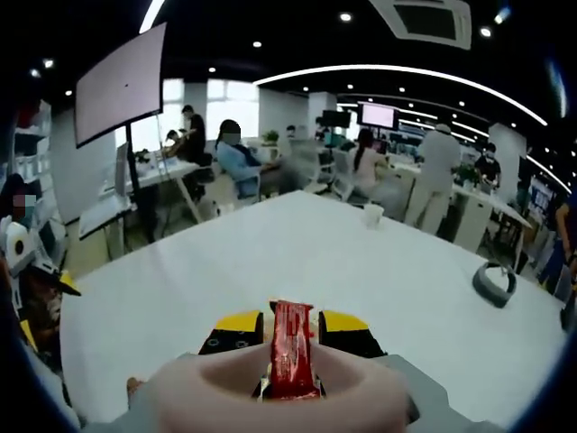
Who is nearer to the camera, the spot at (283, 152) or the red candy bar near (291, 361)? The nearer one is the red candy bar near (291, 361).
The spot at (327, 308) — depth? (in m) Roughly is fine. Around 0.36 m.
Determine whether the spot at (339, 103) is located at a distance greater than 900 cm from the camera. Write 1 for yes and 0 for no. 0
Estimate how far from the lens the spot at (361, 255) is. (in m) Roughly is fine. That's 0.52 m.
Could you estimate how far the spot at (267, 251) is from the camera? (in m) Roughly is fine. It's roughly 0.53 m from the lens.
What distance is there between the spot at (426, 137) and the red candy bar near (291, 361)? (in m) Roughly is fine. 2.06 m
